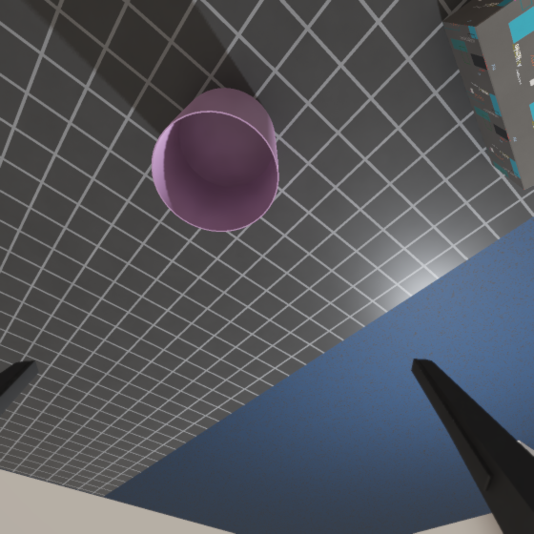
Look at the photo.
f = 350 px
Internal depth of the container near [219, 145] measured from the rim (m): 0.10 m
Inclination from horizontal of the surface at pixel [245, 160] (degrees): 0°
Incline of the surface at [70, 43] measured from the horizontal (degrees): 0°
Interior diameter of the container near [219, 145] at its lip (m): 0.12 m
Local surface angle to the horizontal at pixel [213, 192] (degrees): 88°
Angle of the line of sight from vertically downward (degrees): 38°
